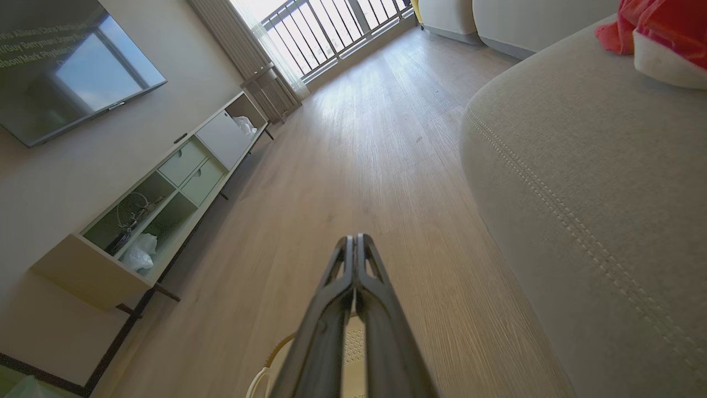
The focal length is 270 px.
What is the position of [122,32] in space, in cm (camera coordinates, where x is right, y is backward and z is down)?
(-162.6, -186.2, -117.1)

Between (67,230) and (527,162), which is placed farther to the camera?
(67,230)

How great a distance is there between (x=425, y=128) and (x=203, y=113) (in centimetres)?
206.4

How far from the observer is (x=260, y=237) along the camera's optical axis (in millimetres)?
1275

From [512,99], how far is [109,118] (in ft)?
7.039

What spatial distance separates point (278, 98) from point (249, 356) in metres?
2.930

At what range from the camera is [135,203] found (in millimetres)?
1429

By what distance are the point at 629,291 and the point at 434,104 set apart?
1.256 meters

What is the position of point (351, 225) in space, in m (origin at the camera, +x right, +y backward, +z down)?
(-0.005, -0.951, 0.093)

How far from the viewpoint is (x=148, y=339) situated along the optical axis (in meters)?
1.163

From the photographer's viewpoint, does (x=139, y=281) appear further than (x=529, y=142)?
Yes

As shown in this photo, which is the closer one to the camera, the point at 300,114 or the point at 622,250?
the point at 622,250

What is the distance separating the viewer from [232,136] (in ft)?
6.732

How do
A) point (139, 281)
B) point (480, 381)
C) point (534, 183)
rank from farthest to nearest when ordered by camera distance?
1. point (139, 281)
2. point (480, 381)
3. point (534, 183)

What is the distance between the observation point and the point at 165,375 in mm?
918

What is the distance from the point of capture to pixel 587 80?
0.903 feet

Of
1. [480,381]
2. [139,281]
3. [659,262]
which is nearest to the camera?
[659,262]

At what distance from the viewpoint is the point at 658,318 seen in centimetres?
14.3

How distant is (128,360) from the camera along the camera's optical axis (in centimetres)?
113.1

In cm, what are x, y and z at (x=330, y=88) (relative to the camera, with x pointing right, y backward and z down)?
(-24.0, -299.0, -120.4)

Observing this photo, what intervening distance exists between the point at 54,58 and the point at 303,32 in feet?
7.831

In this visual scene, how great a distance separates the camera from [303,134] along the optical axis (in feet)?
7.248

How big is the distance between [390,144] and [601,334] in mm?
1112
